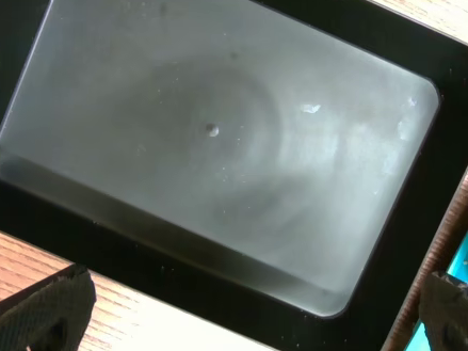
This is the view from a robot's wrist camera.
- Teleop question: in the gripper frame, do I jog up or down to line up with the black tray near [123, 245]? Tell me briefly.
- It's down.
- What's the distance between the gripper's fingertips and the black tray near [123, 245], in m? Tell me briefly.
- roughly 0.150 meters
